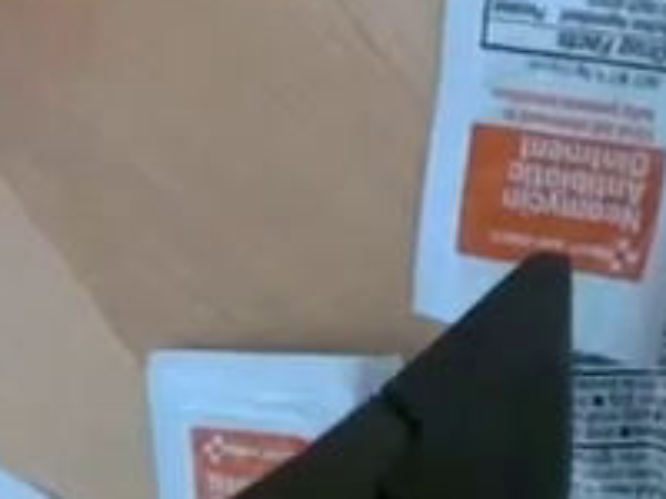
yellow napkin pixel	not in this picture
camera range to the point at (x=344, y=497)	0.066 m
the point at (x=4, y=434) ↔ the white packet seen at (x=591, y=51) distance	0.084 m
